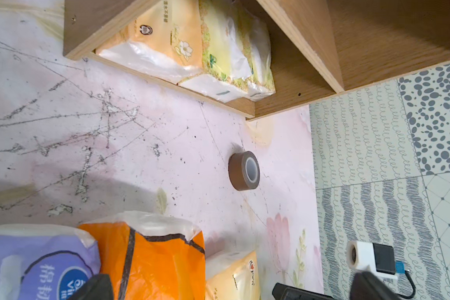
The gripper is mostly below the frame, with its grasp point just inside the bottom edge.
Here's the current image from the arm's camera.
how far r the fingers from the orange pack at <152, 255>
Measure in mm. Roughly is fine. About 104 millimetres
What lateral offset separates the tape roll at <243, 162> from the gripper's fingertips? Measure in mm. Roughly is fine. 17 millimetres to the right
From this vantage point, how far off is the tape roll at <243, 162>? Measure in mm. Roughly is fine. About 399 millimetres
